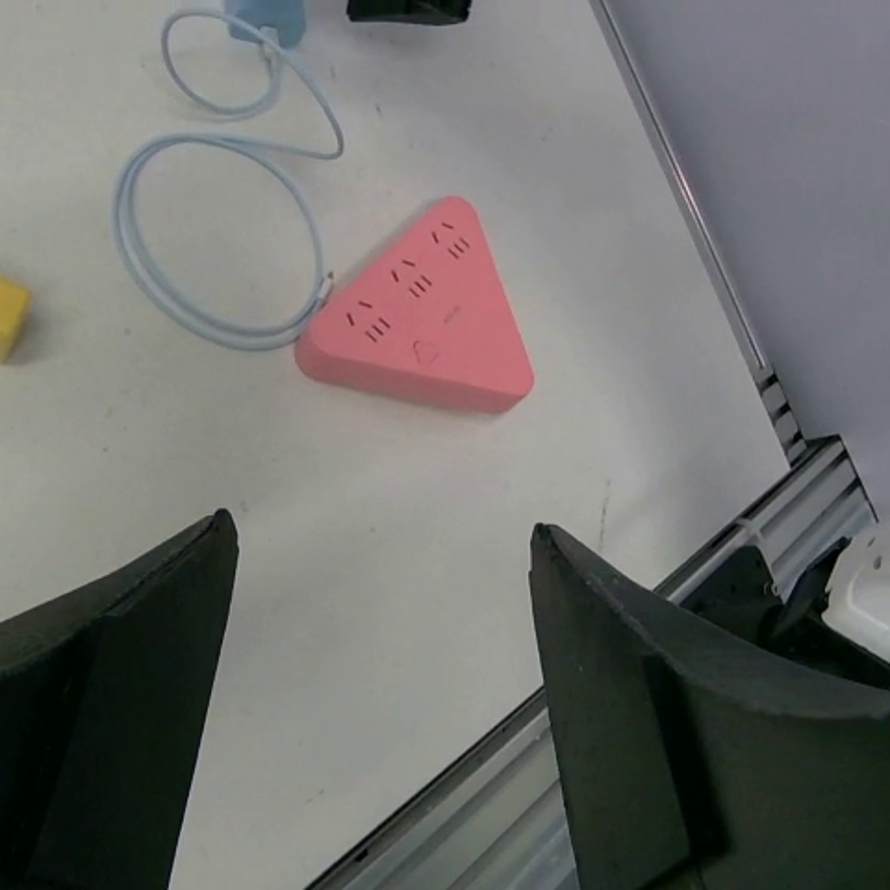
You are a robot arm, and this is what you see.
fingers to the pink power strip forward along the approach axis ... 9.0 in
